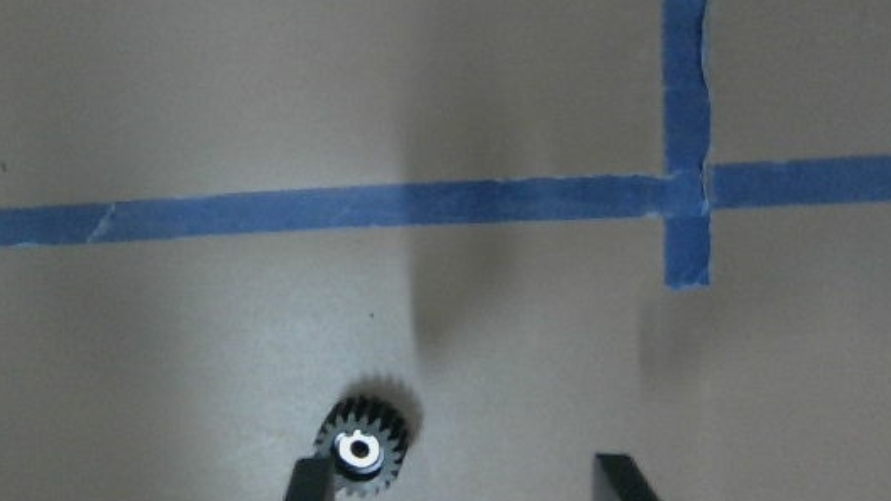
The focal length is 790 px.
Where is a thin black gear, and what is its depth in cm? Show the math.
Location: (372, 417)
Endpoints: (344, 490), (378, 398)
Size in the image = √((378 - 344)² + (490 - 398)²) = 98 px
Physical size ≈ 2.5 cm
Distance from the camera = focal length × physical size / size in the image = 790 × 2.5 / 98 = 20.2 cm
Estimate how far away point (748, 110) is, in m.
0.169
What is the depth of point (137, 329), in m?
0.201
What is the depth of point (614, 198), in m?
0.176
